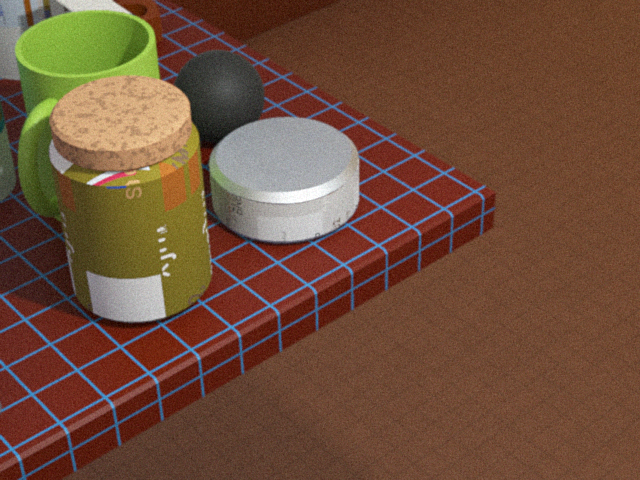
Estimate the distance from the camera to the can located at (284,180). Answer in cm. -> about 70.1 cm
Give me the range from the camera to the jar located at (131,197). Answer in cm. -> about 60.7 cm
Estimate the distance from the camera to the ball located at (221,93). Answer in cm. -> about 75.7 cm
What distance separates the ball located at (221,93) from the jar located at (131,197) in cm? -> about 16.7 cm
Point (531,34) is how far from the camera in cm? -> about 227.7 cm
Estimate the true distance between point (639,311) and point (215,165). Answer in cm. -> about 108.2 cm
